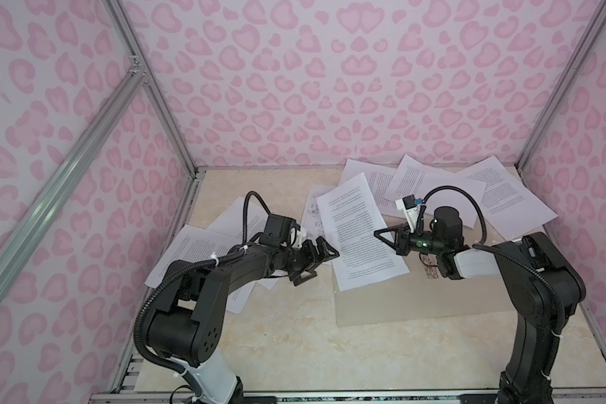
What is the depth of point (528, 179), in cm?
124.6
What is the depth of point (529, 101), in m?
1.076
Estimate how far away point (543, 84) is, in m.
1.025
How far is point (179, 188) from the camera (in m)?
1.215
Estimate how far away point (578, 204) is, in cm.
99.7
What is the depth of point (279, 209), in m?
1.121
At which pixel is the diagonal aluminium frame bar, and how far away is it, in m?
(116, 99), 0.842 m
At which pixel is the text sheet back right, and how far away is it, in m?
(511, 208), 1.114 m
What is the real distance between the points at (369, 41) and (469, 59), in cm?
29.0
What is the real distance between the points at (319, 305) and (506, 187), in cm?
73.8
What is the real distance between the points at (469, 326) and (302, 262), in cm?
45.3
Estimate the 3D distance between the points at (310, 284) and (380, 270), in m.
0.196
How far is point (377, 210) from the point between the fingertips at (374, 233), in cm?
6.4
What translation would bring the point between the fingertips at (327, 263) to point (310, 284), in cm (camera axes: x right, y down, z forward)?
-4.6, 5.9, 1.2
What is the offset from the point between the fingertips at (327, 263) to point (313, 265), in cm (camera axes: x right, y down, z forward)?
-2.9, -1.4, -9.3
